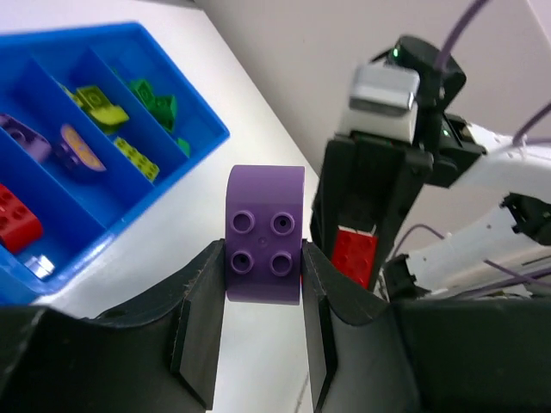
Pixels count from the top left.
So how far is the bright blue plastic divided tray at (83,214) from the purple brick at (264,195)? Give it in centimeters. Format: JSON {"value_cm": 24.4}
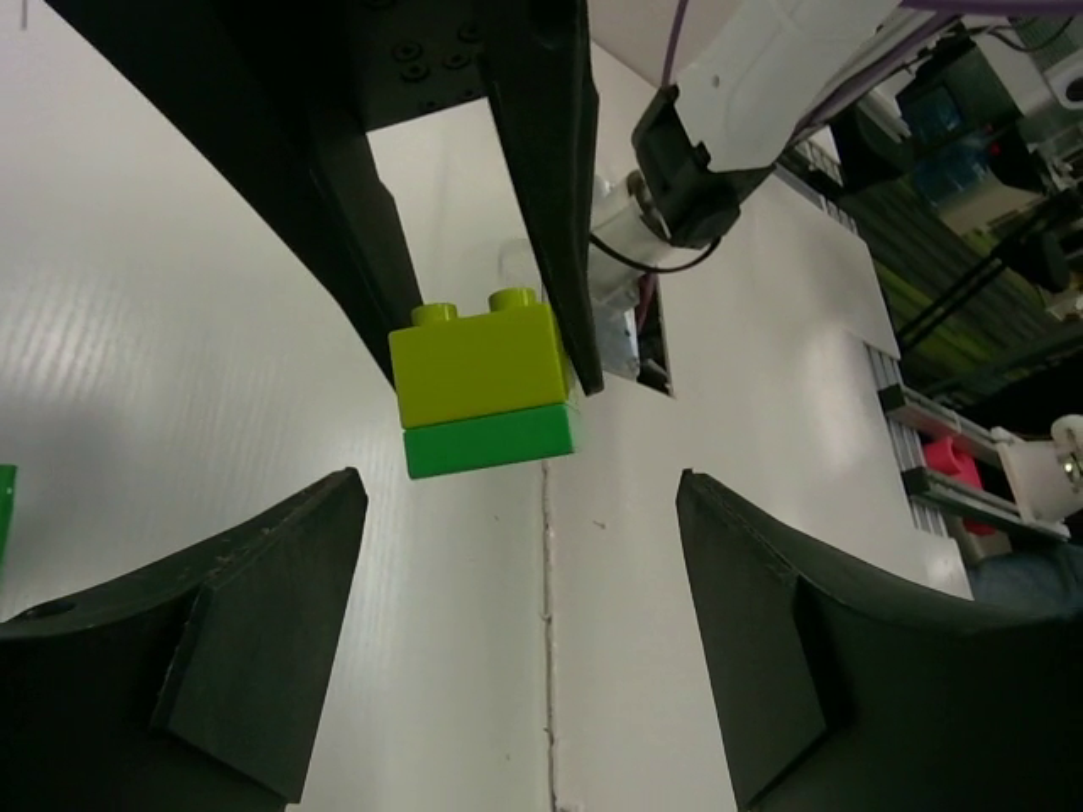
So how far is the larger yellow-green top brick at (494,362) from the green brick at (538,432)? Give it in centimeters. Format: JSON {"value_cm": 1.5}
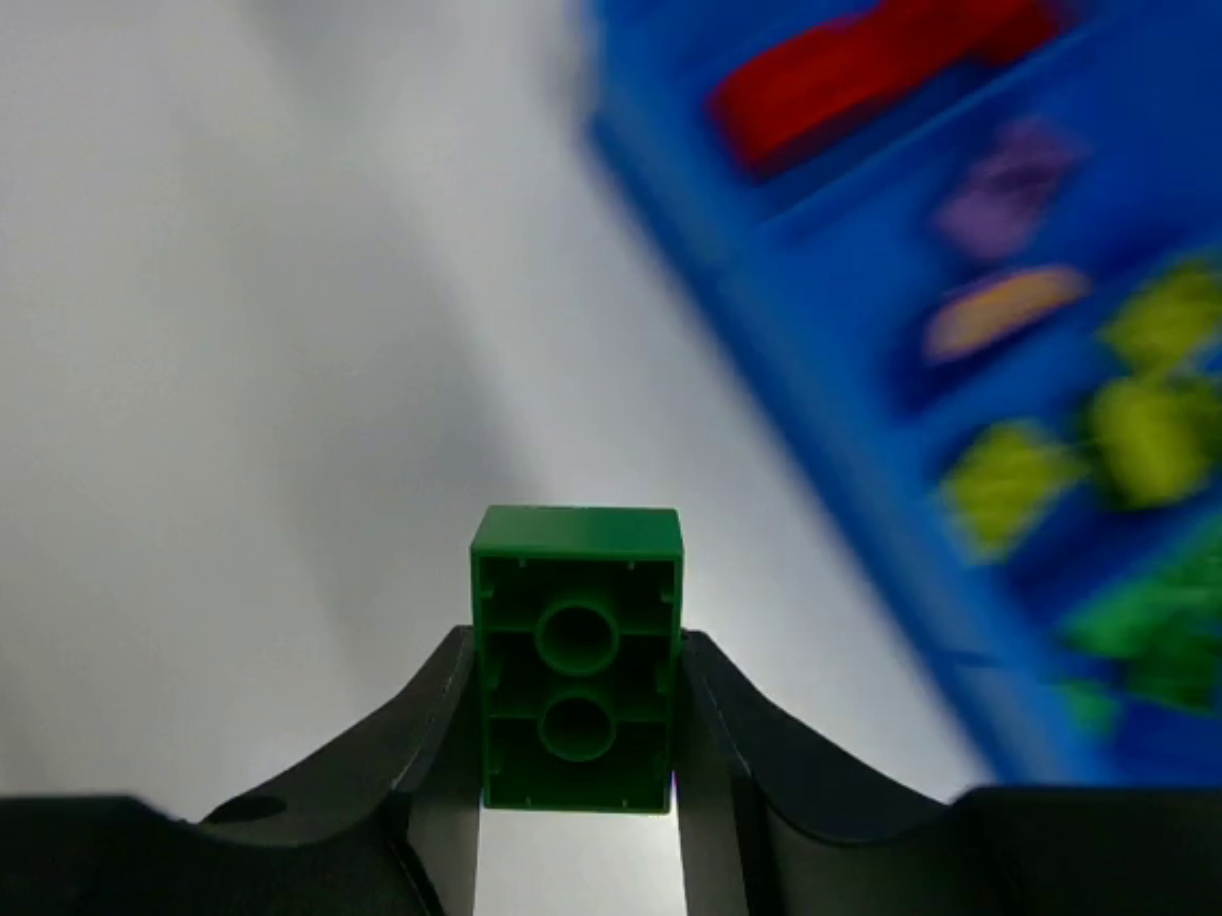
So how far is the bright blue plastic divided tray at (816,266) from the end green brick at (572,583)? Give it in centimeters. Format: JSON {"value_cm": 24.8}
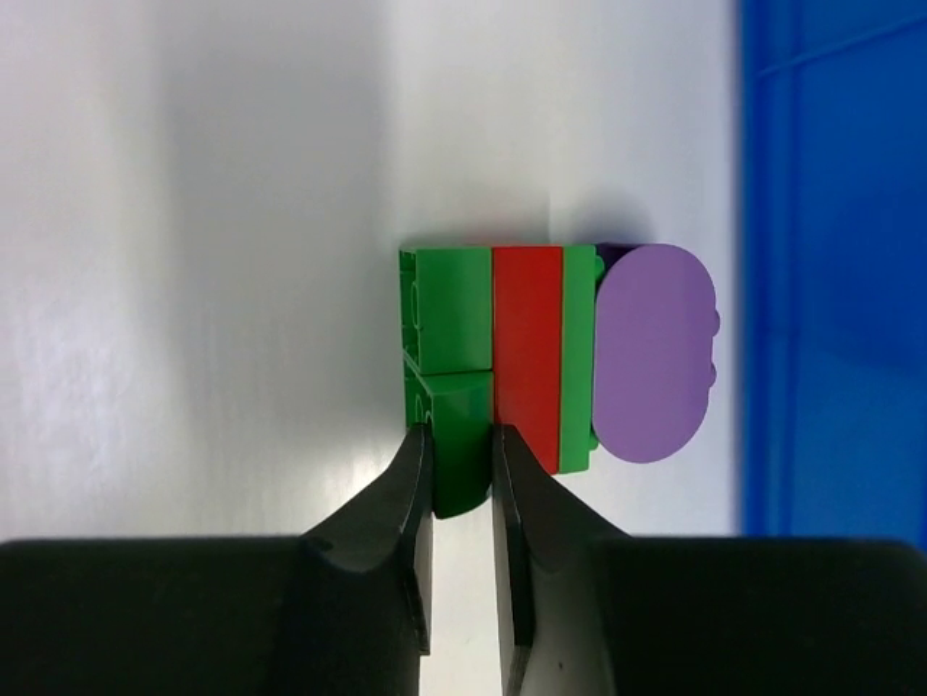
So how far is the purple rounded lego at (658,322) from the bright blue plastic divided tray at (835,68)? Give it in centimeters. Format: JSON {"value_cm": 8.2}
